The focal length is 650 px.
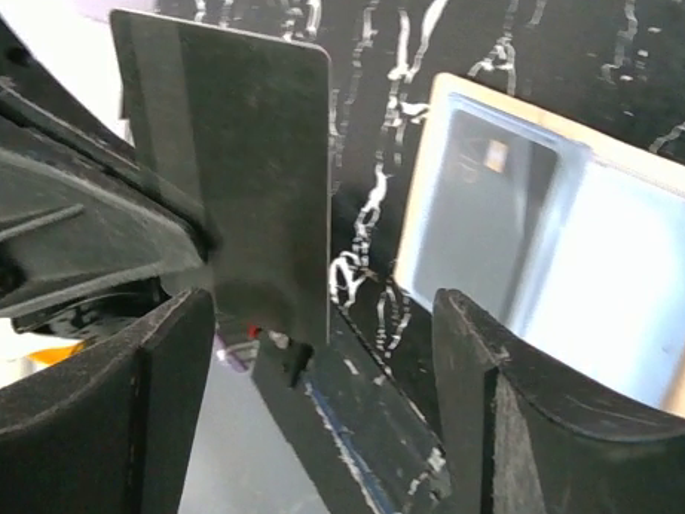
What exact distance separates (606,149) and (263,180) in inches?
4.95

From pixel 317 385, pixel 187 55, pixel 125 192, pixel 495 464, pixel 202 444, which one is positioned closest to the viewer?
pixel 495 464

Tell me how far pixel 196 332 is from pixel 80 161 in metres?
0.072

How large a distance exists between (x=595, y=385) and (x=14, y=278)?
171 millimetres

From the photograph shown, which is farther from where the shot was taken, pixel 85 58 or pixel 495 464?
pixel 85 58

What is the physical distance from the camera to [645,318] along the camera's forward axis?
200 millimetres

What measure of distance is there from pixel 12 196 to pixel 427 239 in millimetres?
167

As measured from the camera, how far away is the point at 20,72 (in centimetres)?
18.1

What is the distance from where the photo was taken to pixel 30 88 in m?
0.178

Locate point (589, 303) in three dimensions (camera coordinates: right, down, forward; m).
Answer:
(0.084, 0.016, 0.218)

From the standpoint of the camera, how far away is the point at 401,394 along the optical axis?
337 mm

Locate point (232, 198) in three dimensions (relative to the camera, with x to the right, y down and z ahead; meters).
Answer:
(-0.026, -0.014, 0.156)

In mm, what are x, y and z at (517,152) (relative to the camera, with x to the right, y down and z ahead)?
(65, -39, 234)

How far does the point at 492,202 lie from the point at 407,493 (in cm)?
17.4

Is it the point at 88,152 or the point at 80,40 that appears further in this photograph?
the point at 80,40

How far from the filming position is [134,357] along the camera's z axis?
99 mm

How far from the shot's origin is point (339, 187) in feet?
1.179

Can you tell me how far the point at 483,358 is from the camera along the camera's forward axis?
0.321ft

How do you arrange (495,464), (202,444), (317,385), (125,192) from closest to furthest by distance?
(495,464) < (125,192) < (317,385) < (202,444)

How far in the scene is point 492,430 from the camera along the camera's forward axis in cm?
7.9

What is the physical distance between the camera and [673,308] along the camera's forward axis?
0.192 metres

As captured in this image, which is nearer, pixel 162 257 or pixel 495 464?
pixel 495 464

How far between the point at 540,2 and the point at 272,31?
0.707ft
